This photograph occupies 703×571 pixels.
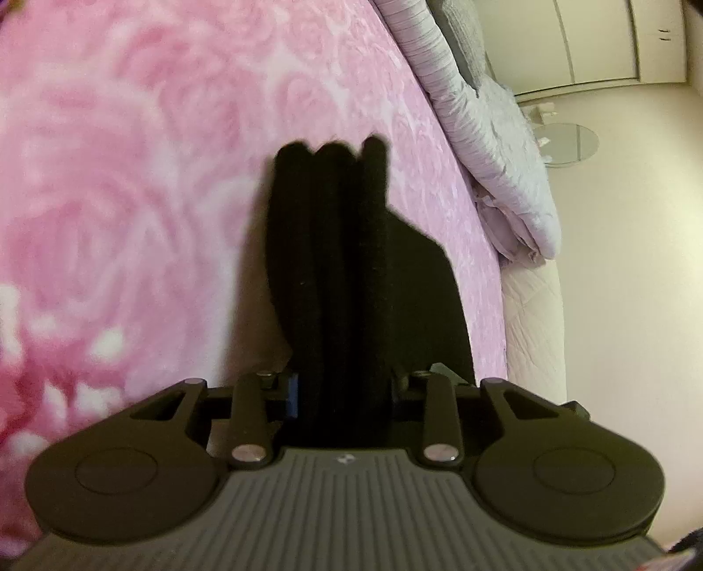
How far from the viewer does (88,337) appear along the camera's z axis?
93 millimetres

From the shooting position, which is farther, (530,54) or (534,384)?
(530,54)

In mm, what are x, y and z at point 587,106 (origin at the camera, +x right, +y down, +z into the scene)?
(1744, -1246, 1599)

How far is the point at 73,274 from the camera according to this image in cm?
9.0

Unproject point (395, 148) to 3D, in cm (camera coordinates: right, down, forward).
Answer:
(7.6, -19.6, 45.7)

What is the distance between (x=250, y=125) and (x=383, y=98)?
342 millimetres

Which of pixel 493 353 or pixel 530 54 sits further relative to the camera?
pixel 530 54

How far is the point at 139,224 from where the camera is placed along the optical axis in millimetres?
120

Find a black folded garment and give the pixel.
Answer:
[352, 264]

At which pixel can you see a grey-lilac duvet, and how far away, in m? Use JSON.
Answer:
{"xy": [492, 145], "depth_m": 0.827}

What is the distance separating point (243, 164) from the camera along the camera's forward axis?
0.183m

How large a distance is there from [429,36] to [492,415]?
30.37 inches

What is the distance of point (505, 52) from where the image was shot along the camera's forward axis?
1.625 m

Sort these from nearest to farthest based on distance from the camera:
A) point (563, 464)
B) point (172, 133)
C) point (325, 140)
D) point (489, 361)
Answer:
point (563, 464) < point (172, 133) < point (325, 140) < point (489, 361)

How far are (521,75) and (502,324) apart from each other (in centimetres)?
188.4

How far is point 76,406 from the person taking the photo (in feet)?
0.269

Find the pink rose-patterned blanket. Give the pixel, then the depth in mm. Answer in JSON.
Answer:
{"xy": [132, 198], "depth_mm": 117}

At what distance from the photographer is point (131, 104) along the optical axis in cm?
11.5

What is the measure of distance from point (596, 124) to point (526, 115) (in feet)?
1.743

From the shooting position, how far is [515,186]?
90.8 centimetres
